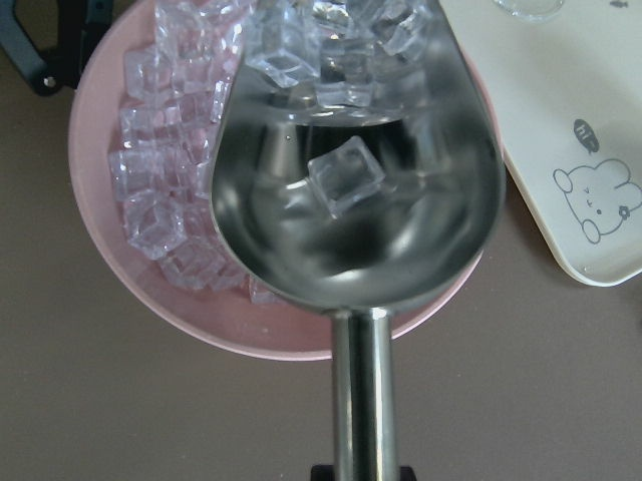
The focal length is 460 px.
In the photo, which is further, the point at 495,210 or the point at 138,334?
the point at 138,334

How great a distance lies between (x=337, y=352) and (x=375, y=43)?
99 millimetres

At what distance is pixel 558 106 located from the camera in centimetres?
34.1

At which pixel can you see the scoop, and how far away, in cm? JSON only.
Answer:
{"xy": [352, 199], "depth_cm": 13.9}

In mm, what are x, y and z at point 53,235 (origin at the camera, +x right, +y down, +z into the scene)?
(-158, -2, 272)

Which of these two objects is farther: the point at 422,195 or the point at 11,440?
the point at 11,440

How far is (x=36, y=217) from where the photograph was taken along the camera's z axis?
273 millimetres

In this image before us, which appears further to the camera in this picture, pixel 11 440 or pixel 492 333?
pixel 492 333

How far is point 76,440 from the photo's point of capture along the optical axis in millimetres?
251

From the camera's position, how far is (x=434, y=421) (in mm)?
283

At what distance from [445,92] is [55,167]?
241 millimetres

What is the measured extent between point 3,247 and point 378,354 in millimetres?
252

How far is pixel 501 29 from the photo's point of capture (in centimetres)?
34.8

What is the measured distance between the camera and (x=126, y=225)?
22.4 cm

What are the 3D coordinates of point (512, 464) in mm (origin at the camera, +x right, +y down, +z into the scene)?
(117, 139, 285)

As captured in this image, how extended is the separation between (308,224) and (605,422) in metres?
0.278

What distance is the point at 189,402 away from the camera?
0.264 m

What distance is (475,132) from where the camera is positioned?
0.144m
